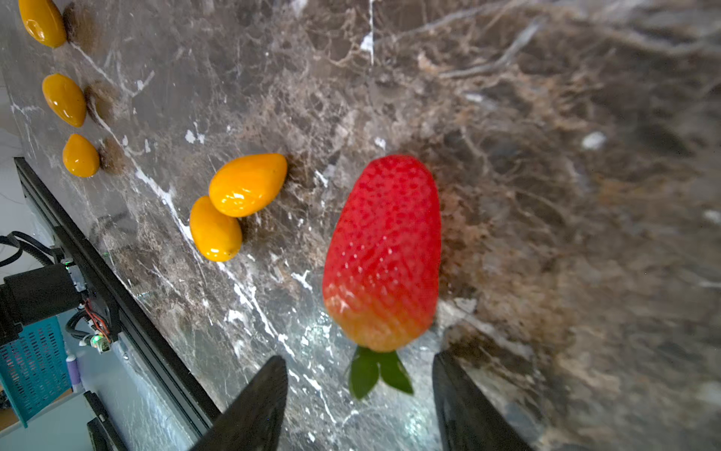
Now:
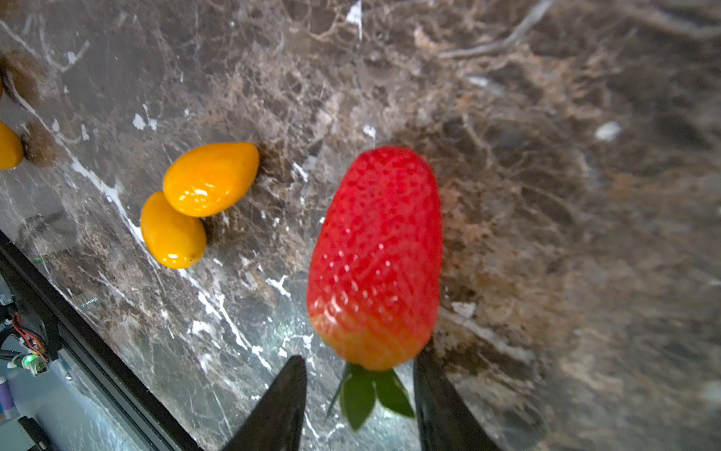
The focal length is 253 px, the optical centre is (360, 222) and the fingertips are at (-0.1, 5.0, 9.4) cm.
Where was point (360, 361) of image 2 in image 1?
[367, 341]
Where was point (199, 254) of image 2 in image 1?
[235, 250]
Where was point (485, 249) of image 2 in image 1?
[484, 248]
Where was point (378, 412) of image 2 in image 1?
[381, 389]
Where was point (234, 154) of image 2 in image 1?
[267, 163]
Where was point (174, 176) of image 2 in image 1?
[218, 182]
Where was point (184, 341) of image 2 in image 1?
[221, 328]
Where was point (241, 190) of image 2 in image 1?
[271, 194]
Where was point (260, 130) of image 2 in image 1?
[288, 143]
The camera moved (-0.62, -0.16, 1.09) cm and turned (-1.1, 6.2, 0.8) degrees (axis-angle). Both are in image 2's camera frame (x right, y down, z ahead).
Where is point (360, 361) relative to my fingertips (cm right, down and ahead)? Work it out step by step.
In image 1: (367, 341)
Lens distortion: small
With the camera's turn undone = (367, 341) rotated by (1.1, -6.2, -0.8) degrees = (341, 335)
Parallax in y = 335 − 361 = -26 px
Pixels from centre = 335 − 222 = 113 px
Depth = (focal length × move down − pixels from centre × move ahead) ÷ parallax = (253 × (-0.16) − 113 × 1.09) ÷ (-26) = (-40.48 − 123.17) ÷ (-26) = -163.65 ÷ (-26) = 6.3 cm
Right of the camera ≈ 0.0 cm
Down from the camera ≈ 3.2 cm
Offset = (right, down, depth) − fingertips = (0.0, 3.2, 6.3) − (-0.1, 5.0, 9.4) = (0.1, -1.8, -3.1) cm
Would closing now pinch that exact spot? no
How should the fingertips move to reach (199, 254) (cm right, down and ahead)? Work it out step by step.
In image 1: (235, 250)
Lens distortion: small
With the camera's turn undone = (235, 250) rotated by (1.1, -6.2, -0.8) degrees = (200, 249)
Parallax in y = 249 − 254 = -5 px, too small to triangulate
Depth by eye ≈ 12.1 cm
Right of the camera = (x − centre x) × depth ÷ focal length = (199 − 360) × 12.1 ÷ 253 = -7.7 cm
Down from the camera = (y − centre y) × depth ÷ focal length = (254 − 222) × 12.1 ÷ 253 = 1.5 cm
Offset = (right, down, depth) − fingertips = (-7.7, 1.5, 12.1) − (-0.1, 5.0, 9.4) = (-7.6, -3.5, 2.7) cm
Would closing now pinch that exact spot? no
